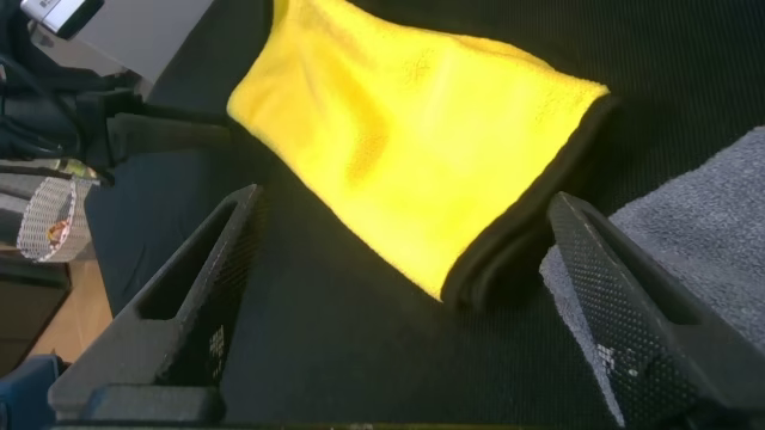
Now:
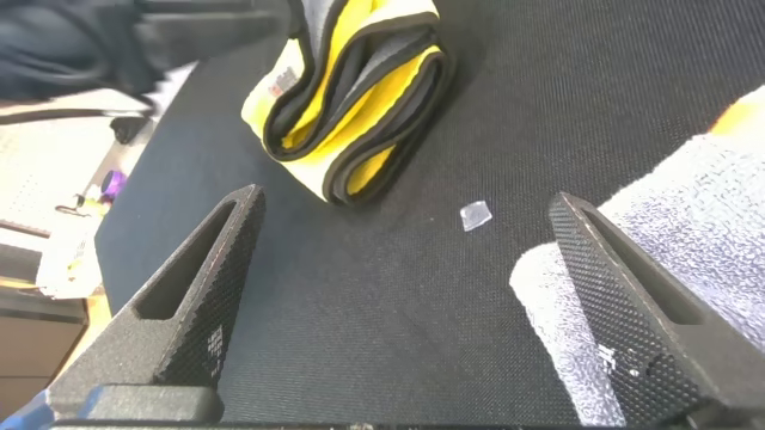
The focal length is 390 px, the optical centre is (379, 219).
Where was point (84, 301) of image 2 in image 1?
[66, 266]
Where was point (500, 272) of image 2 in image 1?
[526, 259]
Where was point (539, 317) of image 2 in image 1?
[565, 306]
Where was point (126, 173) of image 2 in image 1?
hidden
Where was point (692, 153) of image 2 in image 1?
[759, 145]
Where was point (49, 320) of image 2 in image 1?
[30, 284]
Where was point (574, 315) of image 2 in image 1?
hidden
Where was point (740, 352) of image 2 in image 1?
on the gripper
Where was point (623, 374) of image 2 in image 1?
on the gripper
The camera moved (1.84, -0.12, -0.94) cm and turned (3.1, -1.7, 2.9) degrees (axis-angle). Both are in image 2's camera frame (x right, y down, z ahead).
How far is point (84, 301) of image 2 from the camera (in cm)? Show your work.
Same point in image 1: (66, 266)
Lens distortion: small
Corrected for the turn = (66, 266) rotated by (-3.1, 1.7, -2.9) degrees = (85, 302)
Shift in x = 85 − 84 = 1 px, too small to triangulate
Depth by eye ≈ 204.7 cm
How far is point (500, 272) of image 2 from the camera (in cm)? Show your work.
Same point in image 1: (526, 259)
Lens distortion: small
Corrected for the turn = (526, 259) rotated by (-3.1, 1.7, -2.9) degrees = (543, 273)
Shift in x = 543 − 500 = 43 px
Pixels from centre = 543 − 379 = 164 px
Depth = (focal length × move right − pixels from centre × move ahead) / shift = (390 × 1.84 − 164 × (-0.94)) / 43 = (717.6 − (-154.16)) / 43 = 871.76 / 43 = 20.3 cm
